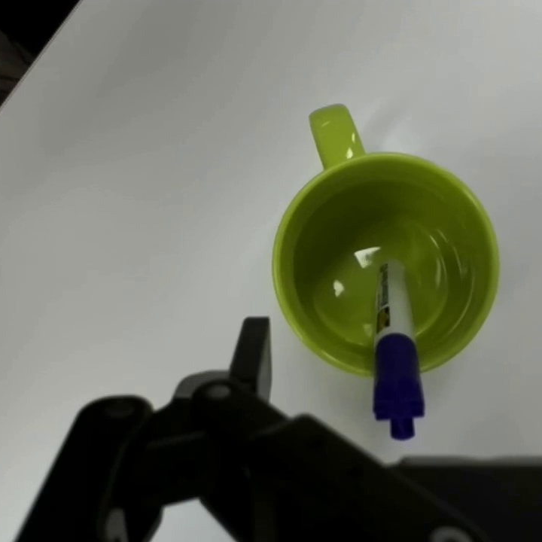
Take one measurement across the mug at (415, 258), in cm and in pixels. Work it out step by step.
Physical span ≈ 8.4 cm
Edges: (281, 220), (496, 281)
Span in pixels = √((496 − 281)² + (281 − 220)²) = 223 px
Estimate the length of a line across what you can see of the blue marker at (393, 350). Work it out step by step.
Physical span ≈ 1.4 cm
Edges: (374, 350), (415, 350)
Span in pixels = 415 − 374 = 41 px
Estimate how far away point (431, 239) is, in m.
0.29
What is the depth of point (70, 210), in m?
0.32
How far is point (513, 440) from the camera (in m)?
0.29
